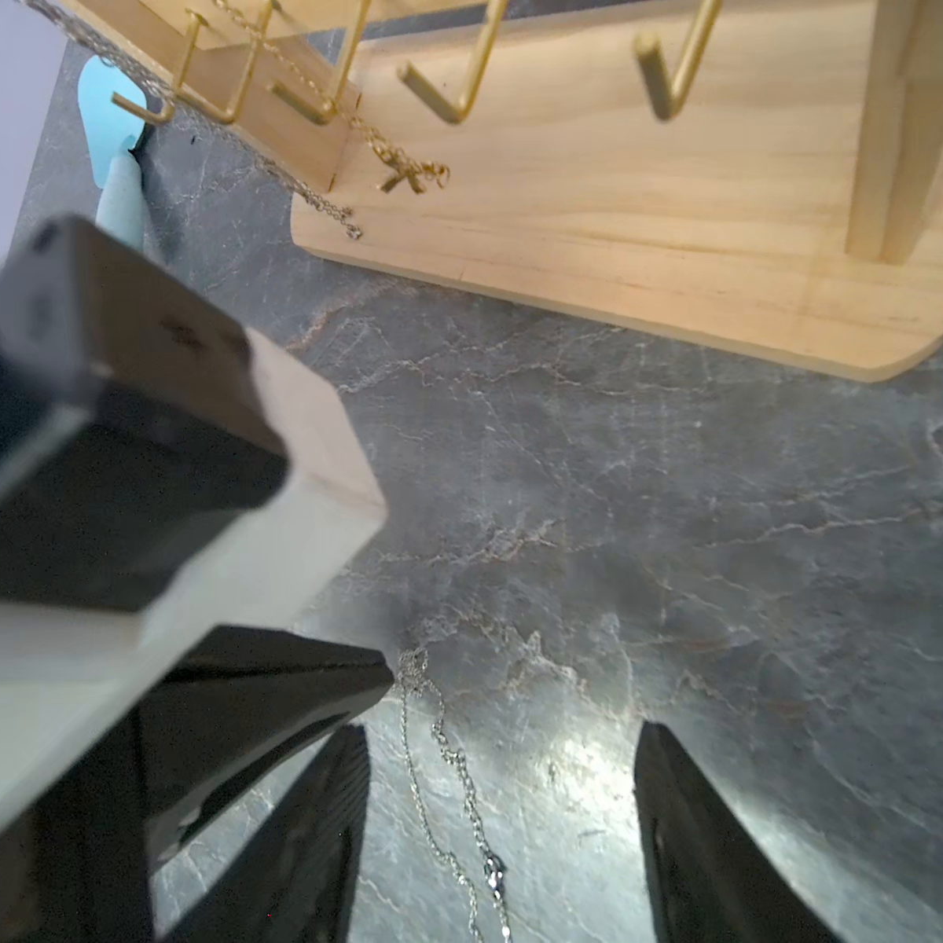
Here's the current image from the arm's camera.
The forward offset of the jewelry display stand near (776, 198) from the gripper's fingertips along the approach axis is 8 centimeters.
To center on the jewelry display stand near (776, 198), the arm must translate right.
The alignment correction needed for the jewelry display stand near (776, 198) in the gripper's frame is 7 centimeters right and 8 centimeters up.
